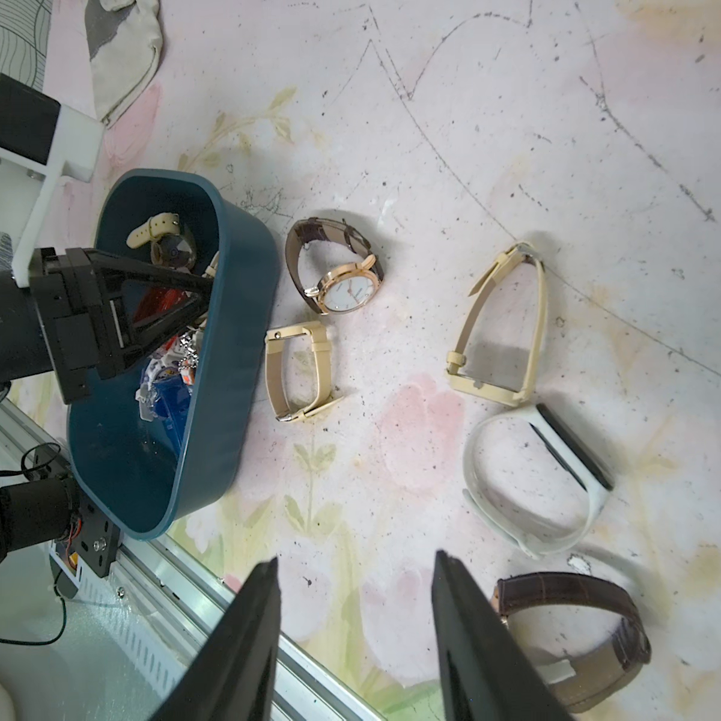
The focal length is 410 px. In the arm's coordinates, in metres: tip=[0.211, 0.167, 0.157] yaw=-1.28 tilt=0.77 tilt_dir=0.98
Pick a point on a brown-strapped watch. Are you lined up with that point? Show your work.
Brown-strapped watch: pixel (583, 679)
Where the gripper would land, going straight down: (496, 477)
Error right in the picture ≈ 0.038 m
Error up in the picture ≈ -0.079 m
Picture right, in the arm's axes = (cos(yaw), sin(yaw)) = (cos(-1.28), sin(-1.28)) = (0.287, -0.958)
Picture up, in the arm's axes = (-sin(yaw), cos(yaw)) = (0.958, 0.287)
Move = error right · picture right + error up · picture up = 0.038 · (0.287, -0.958) + (-0.079) · (0.958, 0.287) = (-0.065, -0.059) m
Target = tip + move = (0.211, 0.167) + (-0.065, -0.059) = (0.146, 0.108) m
Length of the move = √((-0.065)² + (-0.059)²) = 0.088 m
Lined up (within 0.02 m)? 0.088 ≥ 0.02, so no
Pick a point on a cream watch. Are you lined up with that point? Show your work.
Cream watch: pixel (311, 328)
Where the gripper would land, going straight down: (496, 477)
Error right in the picture ≈ -0.109 m
Error up in the picture ≈ 0.082 m
Picture right, in the arm's axes = (cos(yaw), sin(yaw)) = (cos(-1.28), sin(-1.28)) = (0.287, -0.958)
Picture up, in the arm's axes = (-sin(yaw), cos(yaw)) = (0.958, 0.287)
Move = error right · picture right + error up · picture up = -0.109 · (0.287, -0.958) + 0.082 · (0.958, 0.287) = (0.047, 0.128) m
Target = tip + move = (0.211, 0.167) + (0.047, 0.128) = (0.258, 0.295) m
Length of the move = √(0.047² + 0.128²) = 0.136 m
Lined up (within 0.02 m)? 0.136 ≥ 0.02, so no
